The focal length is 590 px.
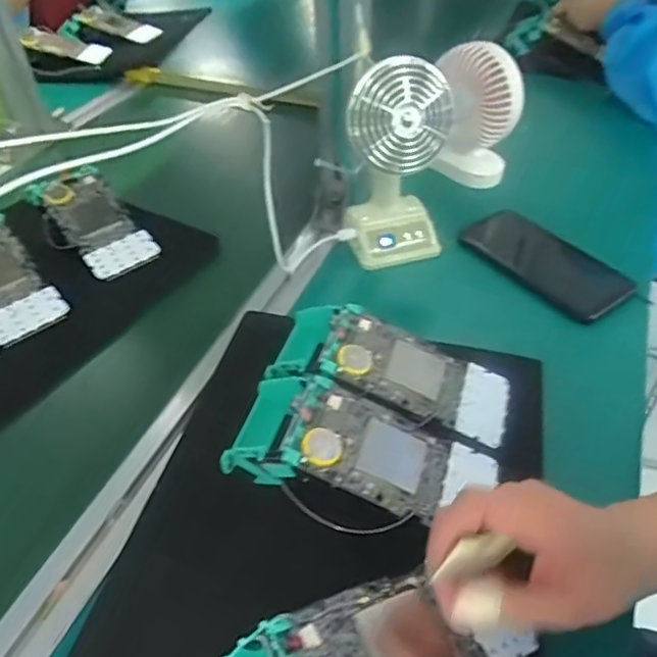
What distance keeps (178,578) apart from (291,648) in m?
0.127

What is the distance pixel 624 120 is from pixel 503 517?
30.47 inches

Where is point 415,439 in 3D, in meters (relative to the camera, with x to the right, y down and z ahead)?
(0.058, 0.073, 0.386)

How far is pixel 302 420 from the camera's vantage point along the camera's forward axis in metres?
0.367

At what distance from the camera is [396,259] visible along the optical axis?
58.0 cm

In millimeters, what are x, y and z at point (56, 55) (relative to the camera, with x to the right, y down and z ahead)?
(-453, -454, 974)

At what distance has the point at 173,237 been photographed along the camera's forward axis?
1.946 ft

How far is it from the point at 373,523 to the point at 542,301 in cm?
28.2

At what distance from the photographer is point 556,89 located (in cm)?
91.8

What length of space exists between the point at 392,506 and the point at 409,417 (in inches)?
2.63

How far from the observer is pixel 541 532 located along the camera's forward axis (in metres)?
0.264

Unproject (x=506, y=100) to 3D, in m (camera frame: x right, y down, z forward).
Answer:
(0.189, -0.242, 0.621)

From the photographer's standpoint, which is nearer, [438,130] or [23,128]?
[438,130]

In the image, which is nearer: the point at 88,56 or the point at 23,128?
the point at 23,128

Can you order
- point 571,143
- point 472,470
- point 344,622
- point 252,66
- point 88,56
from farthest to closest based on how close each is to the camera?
point 252,66 → point 88,56 → point 571,143 → point 472,470 → point 344,622

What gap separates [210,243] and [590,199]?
0.612 m

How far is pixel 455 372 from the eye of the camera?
43.6 centimetres

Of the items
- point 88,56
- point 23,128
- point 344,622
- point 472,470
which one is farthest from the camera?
point 88,56

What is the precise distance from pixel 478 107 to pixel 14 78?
577 millimetres

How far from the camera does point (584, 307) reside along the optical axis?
906mm

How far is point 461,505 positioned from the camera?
10.61 inches

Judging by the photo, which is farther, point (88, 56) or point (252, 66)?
point (252, 66)

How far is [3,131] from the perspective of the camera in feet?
2.561
